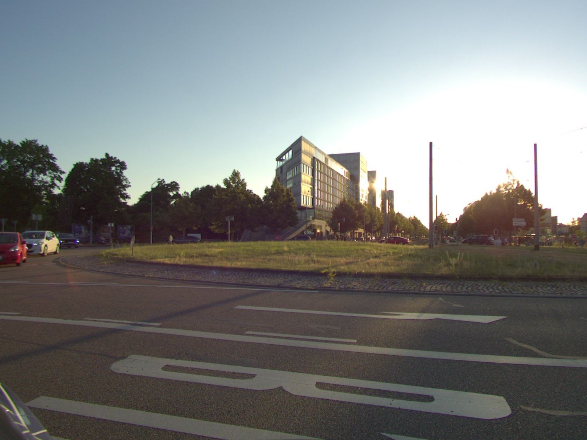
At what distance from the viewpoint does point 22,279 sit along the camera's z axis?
1115 cm

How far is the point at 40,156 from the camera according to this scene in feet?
236

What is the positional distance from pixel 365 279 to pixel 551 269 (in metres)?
5.50

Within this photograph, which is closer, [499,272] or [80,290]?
[80,290]

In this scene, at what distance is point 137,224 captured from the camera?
75.9 metres

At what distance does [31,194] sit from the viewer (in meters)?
73.2

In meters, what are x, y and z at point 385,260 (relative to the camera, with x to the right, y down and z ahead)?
(3.65, 1.57, 14.47)

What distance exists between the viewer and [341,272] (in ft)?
35.0

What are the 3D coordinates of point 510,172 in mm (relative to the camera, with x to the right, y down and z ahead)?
(43089, -9234, 71724)

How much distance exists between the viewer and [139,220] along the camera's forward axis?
72854 mm

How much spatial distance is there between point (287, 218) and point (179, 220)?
20032mm

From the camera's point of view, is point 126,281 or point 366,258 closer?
point 126,281

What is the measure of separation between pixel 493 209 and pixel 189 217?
57444mm

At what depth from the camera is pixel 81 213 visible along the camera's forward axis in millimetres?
66052

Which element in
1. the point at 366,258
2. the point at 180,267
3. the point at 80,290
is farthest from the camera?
the point at 366,258

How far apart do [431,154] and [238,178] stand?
1749 inches

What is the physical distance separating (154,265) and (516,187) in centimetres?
7371

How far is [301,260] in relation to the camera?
1506cm

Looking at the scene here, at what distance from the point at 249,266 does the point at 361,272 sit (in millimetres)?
4207

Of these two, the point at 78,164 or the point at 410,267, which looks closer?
the point at 410,267

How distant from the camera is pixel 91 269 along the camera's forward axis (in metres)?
13.6

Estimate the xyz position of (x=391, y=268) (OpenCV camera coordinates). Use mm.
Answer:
(3080, 1498, 11481)

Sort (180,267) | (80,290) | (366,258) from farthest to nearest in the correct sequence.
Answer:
(366,258) → (180,267) → (80,290)
